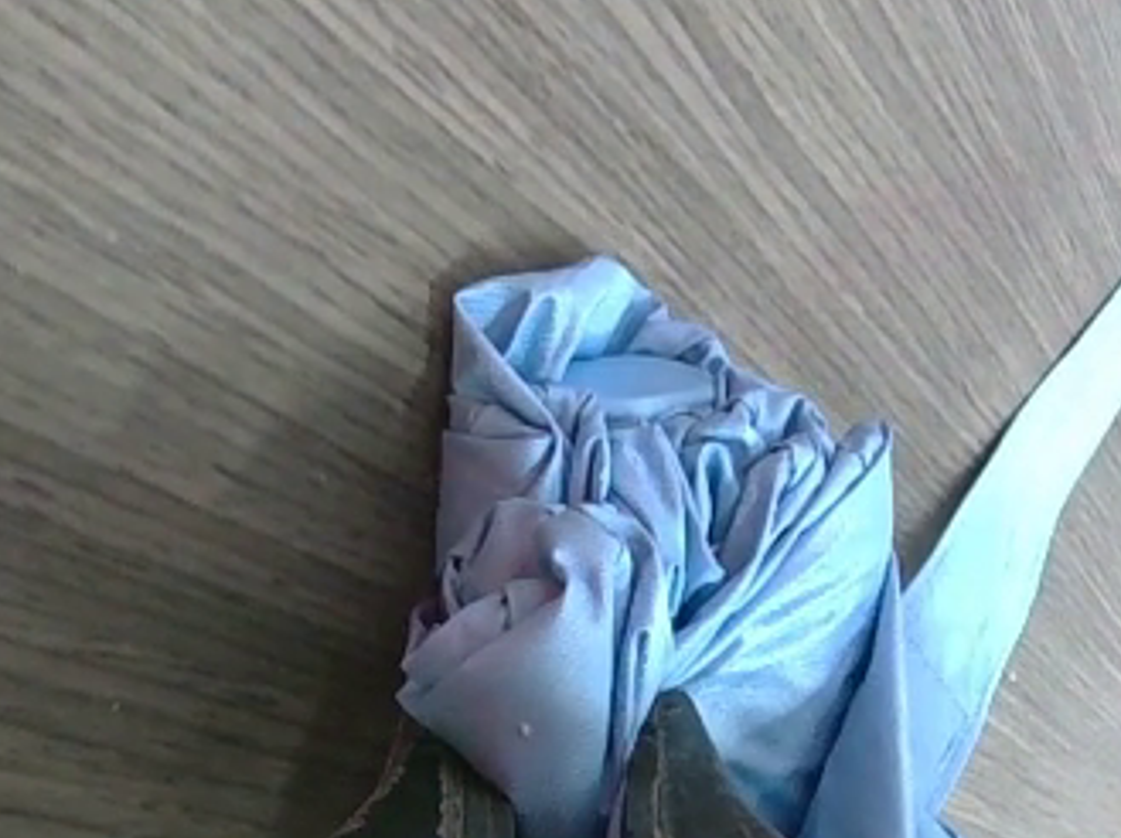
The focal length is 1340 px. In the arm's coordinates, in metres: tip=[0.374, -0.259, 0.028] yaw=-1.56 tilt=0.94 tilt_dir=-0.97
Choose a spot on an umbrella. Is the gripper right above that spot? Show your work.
Umbrella: pixel (645, 563)
Where the gripper would land: (447, 680)
Gap right in the image ≈ -0.003 m
Gap up in the image ≈ 0.025 m
Image right, in the arm's axes = (cos(yaw), sin(yaw)) = (cos(-1.56), sin(-1.56)) = (0.011, -1.000)
Image up, in the arm's axes = (-sin(yaw), cos(yaw)) = (1.000, 0.011)
Move = gap right · image right + gap up · image up = -0.003 · (0.011, -1.000) + 0.025 · (1.000, 0.011) = (0.025, 0.003) m
New position = tip + move = (0.374, -0.259) + (0.025, 0.003) = (0.399, -0.256) m
Length of the move = √(0.025² + 0.003²) = 0.025 m
Lined up (within 0.02 m)? 0.025 ≥ 0.02, so no
